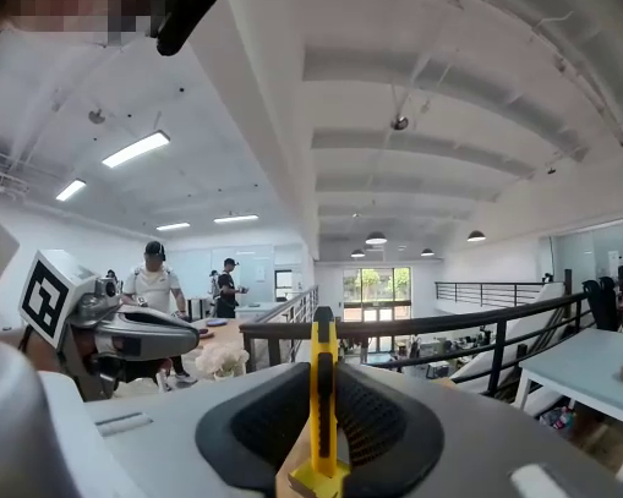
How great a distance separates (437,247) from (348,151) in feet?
19.58

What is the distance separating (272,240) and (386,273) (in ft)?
15.49

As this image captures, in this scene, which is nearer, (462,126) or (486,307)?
(462,126)

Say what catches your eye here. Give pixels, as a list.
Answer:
- knife [323, 442]

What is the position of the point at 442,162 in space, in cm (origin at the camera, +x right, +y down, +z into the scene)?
(285.9, -201.0, 340.6)

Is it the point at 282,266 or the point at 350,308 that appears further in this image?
the point at 350,308

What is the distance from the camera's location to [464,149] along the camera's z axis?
9.620 ft

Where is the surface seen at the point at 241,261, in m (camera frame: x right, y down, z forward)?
(-2.175, 0.358, 5.586)

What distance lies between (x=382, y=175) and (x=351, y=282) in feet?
14.11

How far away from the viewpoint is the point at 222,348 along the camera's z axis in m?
0.47

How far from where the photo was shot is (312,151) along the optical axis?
3424 millimetres

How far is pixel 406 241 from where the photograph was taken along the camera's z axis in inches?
278.59

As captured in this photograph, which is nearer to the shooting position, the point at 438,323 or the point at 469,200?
the point at 438,323

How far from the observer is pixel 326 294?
7228mm

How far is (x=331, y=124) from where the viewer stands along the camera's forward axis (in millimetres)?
2829

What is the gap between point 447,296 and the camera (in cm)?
639.4

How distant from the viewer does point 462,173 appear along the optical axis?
3668 mm

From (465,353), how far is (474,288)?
6.48 metres
